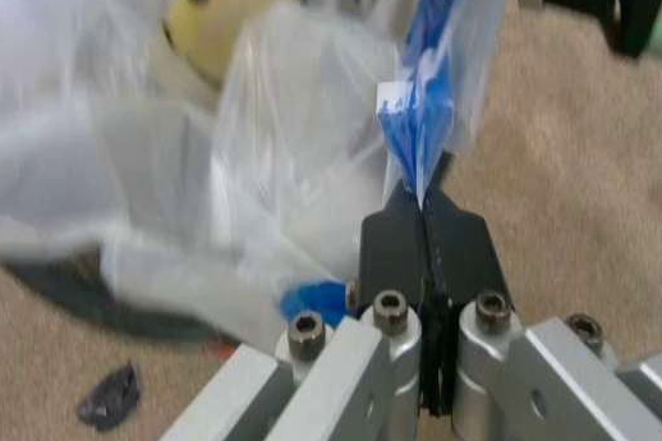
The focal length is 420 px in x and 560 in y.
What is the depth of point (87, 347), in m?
0.48
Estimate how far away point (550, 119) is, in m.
0.70
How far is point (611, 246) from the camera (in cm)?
61.5
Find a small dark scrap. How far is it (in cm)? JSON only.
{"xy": [114, 398], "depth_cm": 46.2}
